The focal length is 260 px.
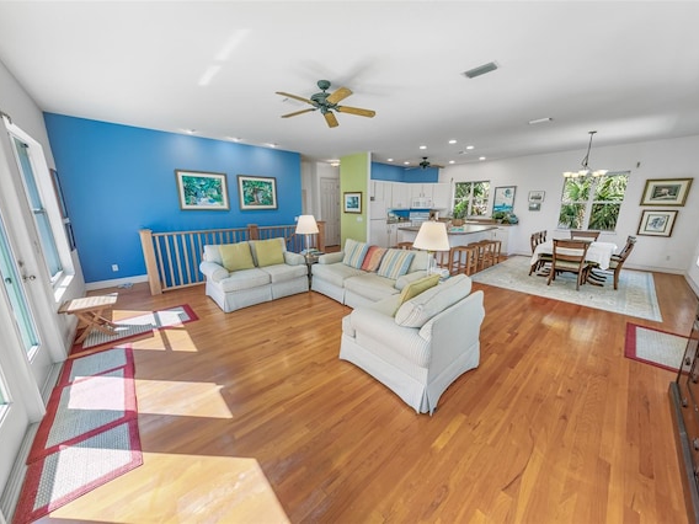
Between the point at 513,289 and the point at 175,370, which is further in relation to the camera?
the point at 513,289

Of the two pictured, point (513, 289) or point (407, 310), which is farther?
point (513, 289)

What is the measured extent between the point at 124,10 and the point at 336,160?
6255mm

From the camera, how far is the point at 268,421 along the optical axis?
189 centimetres

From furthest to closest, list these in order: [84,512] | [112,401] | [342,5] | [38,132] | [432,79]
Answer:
[38,132], [432,79], [112,401], [342,5], [84,512]

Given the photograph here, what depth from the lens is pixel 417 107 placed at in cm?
341

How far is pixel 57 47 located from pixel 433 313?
12.1 ft

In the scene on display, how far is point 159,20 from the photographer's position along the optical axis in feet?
6.01

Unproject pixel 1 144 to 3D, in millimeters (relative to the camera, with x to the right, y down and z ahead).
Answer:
(-2711, -916, 2075)

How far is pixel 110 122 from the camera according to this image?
4.16 metres

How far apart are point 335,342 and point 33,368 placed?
247 centimetres

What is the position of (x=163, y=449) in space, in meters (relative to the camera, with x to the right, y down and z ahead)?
(-1.18, 1.19, 1.67)

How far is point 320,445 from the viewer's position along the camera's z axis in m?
1.69

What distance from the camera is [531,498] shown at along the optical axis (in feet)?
4.55

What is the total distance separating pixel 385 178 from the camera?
8.58 meters

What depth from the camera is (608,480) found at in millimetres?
1476

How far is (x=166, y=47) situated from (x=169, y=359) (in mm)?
2736

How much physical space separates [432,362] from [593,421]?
123cm

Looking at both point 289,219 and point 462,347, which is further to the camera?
point 289,219

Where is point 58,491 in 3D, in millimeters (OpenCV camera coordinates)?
(-1564, 1234, 1428)

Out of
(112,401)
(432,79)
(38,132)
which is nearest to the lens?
(112,401)

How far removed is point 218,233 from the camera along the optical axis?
5350 mm

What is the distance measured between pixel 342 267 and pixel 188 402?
262 cm
